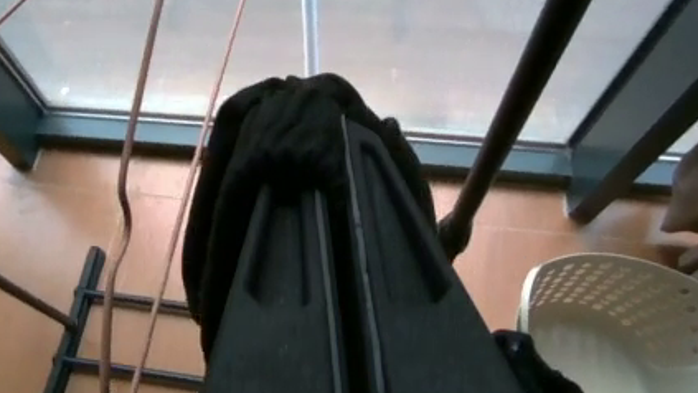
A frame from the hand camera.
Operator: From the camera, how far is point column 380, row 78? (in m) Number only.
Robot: 1.37
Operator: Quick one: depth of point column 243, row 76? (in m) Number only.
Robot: 1.40
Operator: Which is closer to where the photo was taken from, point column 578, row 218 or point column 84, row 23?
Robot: point column 84, row 23
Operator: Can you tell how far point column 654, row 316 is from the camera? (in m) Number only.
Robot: 1.17
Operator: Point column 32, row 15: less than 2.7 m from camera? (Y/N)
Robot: Y
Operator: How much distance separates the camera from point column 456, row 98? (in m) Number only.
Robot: 1.42
